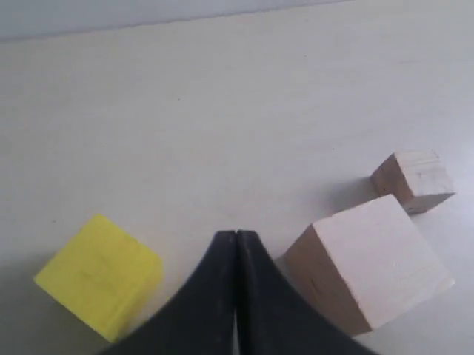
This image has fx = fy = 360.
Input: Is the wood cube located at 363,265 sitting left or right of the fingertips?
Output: right
